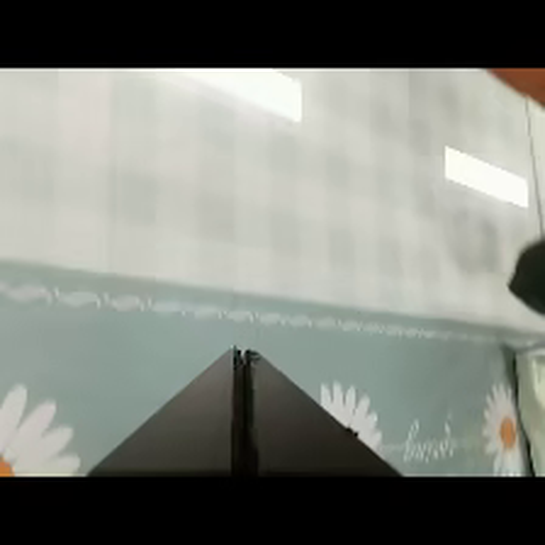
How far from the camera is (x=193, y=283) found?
17.49 inches

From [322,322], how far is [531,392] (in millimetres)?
372

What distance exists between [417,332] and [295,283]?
17.8 cm

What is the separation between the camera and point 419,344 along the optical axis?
616mm

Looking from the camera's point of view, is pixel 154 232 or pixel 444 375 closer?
pixel 154 232

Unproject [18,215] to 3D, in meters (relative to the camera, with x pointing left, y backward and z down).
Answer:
(0.148, -0.366, -0.042)

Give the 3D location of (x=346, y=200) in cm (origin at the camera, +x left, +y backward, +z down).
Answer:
(-9.1, -57.8, -8.0)

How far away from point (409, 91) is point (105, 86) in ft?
1.315

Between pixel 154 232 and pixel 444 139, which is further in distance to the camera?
pixel 444 139

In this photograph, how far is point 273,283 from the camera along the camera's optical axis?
497 mm

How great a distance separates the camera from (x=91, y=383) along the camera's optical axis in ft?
1.248

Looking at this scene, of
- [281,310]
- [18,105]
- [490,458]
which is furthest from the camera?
[490,458]

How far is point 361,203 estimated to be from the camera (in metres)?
0.592

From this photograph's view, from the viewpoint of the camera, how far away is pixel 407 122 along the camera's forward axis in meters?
0.672

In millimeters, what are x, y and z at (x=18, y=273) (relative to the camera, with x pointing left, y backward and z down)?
(146, -361, -5)

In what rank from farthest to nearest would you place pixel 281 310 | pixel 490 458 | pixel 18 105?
pixel 490 458
pixel 281 310
pixel 18 105

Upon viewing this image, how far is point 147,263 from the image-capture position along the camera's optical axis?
0.420m

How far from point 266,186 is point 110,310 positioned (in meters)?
0.187

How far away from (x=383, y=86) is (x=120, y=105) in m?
0.341

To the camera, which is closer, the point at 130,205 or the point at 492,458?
the point at 130,205

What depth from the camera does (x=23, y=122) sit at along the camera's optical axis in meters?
0.377

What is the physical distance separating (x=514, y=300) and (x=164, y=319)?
1.754 feet

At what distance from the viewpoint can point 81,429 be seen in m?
0.371
